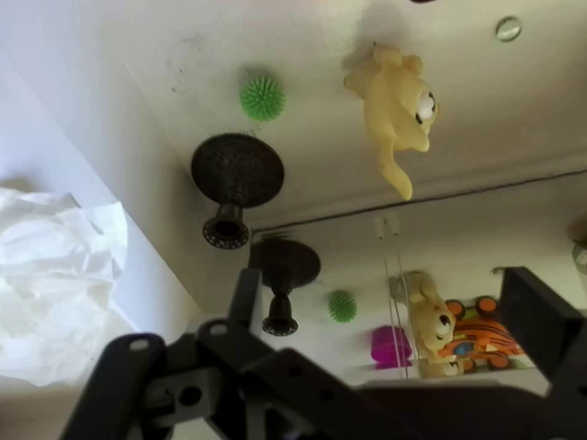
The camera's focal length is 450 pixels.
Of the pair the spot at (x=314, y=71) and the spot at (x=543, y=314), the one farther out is the spot at (x=314, y=71).
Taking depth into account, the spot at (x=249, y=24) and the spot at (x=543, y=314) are 29.2 cm apart.
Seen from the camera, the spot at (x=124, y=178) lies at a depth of 33.6 cm.
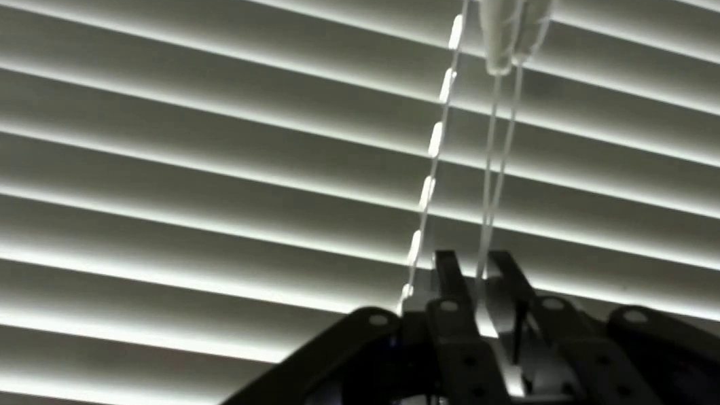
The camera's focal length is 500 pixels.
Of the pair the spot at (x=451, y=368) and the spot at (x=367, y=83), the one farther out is the spot at (x=367, y=83).
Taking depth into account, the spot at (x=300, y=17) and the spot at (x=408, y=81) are 4.4 cm apart.
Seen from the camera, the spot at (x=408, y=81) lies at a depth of 18.4 cm.
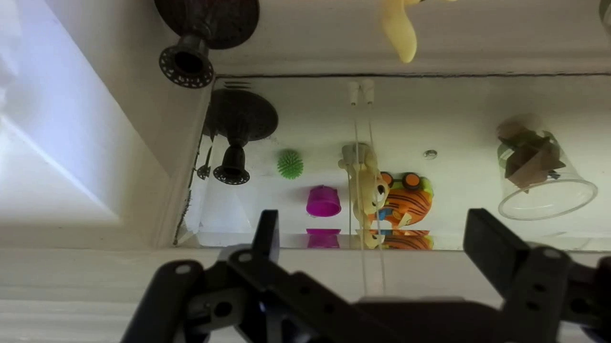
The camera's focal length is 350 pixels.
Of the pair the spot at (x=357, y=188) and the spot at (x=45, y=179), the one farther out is the spot at (x=357, y=188).
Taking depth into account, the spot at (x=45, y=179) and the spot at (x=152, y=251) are 9.3 cm apart.
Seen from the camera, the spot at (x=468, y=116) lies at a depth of 42.2 cm.
